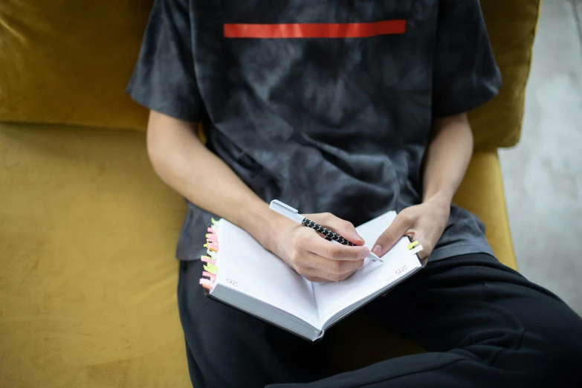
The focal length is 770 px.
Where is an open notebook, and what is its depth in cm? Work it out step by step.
Pixel: (293, 290)
Opposite edges: (201, 279), (416, 270)
Size in pixels = sqrt((416 - 201)**2 + (279 - 270)**2) = 215 px
Real size ~ 25.0 cm
Distance = focal length * real size / size in pixels = 770 * 25.0 / 215 = 89.5 cm
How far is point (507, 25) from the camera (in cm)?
119.5
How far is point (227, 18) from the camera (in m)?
1.041
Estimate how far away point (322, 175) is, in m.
1.058
